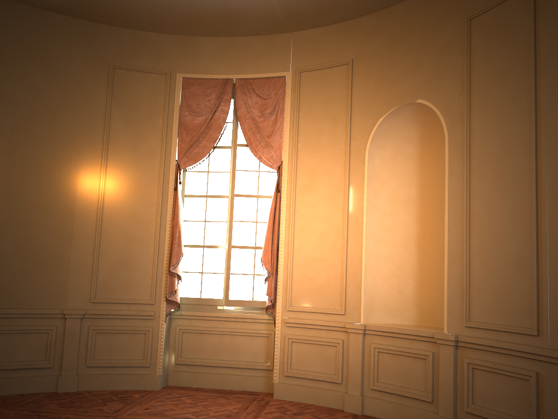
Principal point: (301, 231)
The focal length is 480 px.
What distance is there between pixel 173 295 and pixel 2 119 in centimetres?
265

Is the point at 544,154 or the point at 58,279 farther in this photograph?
the point at 58,279

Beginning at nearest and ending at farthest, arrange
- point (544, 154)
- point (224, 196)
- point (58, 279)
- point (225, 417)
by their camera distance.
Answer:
point (544, 154) < point (225, 417) < point (58, 279) < point (224, 196)

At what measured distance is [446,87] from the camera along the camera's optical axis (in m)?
4.59

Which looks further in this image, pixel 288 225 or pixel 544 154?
pixel 288 225

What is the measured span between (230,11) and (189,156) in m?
1.70

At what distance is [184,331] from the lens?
230 inches

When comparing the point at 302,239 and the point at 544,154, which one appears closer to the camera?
the point at 544,154

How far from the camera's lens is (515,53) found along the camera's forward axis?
157 inches

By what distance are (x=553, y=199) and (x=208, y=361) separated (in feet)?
13.4

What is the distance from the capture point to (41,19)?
5.48m

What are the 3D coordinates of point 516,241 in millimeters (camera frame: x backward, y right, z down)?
(-3826, 1702, 76)

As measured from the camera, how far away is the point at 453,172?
14.6ft

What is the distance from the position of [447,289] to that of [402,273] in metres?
0.85

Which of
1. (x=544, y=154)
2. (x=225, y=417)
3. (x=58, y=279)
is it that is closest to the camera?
(x=544, y=154)

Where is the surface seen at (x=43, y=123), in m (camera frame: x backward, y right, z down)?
(-5.42, -2.89, -1.21)

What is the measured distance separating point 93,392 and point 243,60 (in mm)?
4204

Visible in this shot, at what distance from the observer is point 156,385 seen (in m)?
5.50

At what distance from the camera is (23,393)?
512 centimetres

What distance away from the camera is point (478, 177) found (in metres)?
4.21

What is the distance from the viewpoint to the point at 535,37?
3.81m

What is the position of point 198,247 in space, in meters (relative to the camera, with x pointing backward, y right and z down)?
(-5.93, -1.27, 0.20)

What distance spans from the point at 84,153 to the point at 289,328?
309 centimetres
